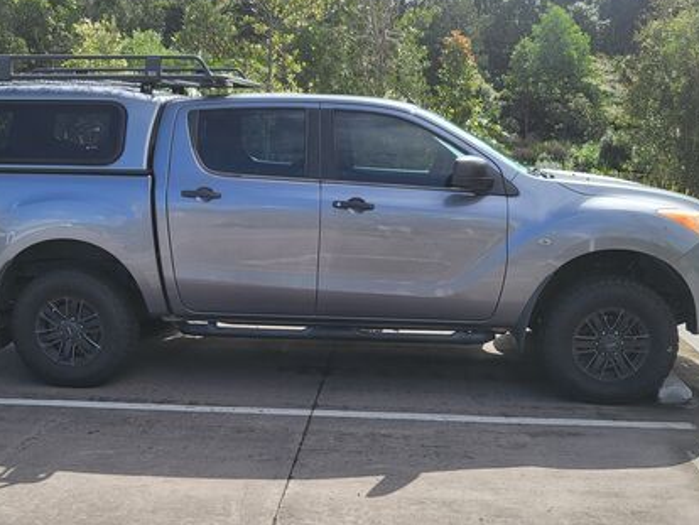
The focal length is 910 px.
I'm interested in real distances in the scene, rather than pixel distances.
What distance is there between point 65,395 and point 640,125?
33.8 feet

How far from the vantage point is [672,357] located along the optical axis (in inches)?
240

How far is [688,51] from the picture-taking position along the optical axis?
42.3 feet

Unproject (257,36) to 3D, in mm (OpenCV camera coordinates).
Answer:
(-1468, -3590, 14642)

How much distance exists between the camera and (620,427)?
5.78 meters

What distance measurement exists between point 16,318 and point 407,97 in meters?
9.88

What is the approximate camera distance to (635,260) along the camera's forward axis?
6.18 meters

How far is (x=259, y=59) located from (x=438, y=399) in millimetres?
9286

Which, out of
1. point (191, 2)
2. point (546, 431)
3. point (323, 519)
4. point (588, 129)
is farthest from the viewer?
point (588, 129)

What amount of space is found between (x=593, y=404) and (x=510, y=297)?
36.5 inches

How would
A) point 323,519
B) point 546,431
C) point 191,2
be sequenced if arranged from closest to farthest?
point 323,519
point 546,431
point 191,2

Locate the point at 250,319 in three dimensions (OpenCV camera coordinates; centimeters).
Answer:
(-69, 40, 634)

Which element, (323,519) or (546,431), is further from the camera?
(546,431)

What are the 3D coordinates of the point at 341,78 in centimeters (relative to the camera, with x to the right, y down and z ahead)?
(-12, -285, 1431)

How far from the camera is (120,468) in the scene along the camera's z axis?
196 inches

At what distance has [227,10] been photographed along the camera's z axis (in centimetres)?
1486

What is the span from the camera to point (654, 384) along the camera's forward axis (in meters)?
6.11

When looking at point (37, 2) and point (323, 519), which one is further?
point (37, 2)

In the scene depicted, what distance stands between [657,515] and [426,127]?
2881mm

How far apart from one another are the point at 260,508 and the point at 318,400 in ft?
5.66

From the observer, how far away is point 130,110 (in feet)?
20.5

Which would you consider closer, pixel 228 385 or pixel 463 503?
pixel 463 503

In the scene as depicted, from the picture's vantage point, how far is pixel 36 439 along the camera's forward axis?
5376mm
